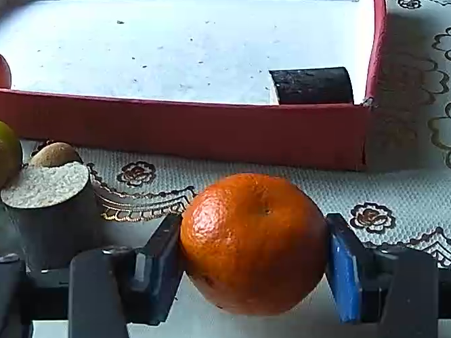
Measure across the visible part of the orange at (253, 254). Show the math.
True size ≈ 3.5 cm
Edges: (253, 174), (253, 314)
Size in pixels = 314 - 174 = 140 px
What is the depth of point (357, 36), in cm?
31.6
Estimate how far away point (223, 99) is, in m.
0.270
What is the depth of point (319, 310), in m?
0.158
